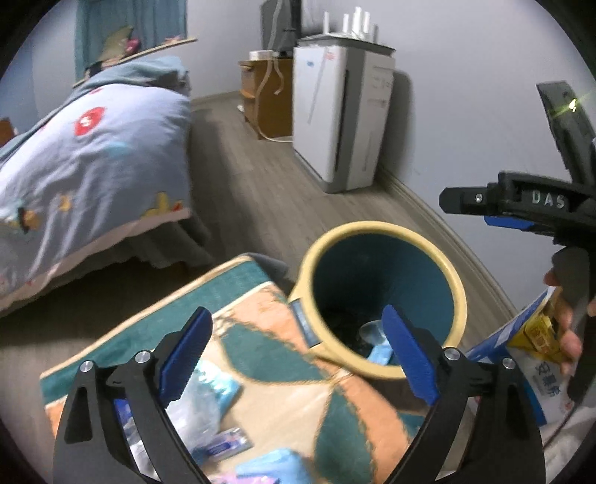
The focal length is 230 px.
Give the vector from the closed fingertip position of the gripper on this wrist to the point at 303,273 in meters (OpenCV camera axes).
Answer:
(0.007, 0.002, 0.173)

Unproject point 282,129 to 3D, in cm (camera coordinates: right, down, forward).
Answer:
(-9.5, -68.4, 122.4)

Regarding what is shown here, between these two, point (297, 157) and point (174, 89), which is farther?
point (297, 157)

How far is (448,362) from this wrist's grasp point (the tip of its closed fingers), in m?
0.088

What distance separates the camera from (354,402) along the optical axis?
0.216 meters

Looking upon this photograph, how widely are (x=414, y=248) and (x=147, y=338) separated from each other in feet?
1.474

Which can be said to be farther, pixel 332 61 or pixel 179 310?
pixel 332 61

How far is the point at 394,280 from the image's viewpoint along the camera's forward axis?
1.422ft

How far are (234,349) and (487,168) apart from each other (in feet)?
2.401

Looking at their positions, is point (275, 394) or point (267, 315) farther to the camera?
point (267, 315)

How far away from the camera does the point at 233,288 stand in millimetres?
316

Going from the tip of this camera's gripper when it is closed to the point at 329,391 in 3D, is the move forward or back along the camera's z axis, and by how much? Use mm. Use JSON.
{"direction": "forward", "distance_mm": 96}

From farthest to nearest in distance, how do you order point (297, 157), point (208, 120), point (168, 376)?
point (208, 120), point (297, 157), point (168, 376)

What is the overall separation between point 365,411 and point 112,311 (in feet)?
2.247

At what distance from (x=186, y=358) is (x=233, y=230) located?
26.69 inches

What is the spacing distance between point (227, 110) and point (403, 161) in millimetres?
1719

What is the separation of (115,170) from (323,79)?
26.20 inches

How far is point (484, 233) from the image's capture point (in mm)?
527

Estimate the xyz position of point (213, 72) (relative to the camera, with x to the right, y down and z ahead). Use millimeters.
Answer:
(-971, -1989, 1941)

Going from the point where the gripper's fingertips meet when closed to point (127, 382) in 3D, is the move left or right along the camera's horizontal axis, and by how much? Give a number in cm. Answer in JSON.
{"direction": "left", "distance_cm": 5.6}

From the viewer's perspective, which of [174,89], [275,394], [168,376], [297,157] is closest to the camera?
[168,376]

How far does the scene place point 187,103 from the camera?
0.331 metres

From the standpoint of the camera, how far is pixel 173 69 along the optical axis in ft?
1.237

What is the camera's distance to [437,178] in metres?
0.654

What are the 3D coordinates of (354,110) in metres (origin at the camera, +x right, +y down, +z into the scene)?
(0.182, -0.446, 0.641)

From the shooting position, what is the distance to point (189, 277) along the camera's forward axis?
0.591 m

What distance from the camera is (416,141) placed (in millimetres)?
681
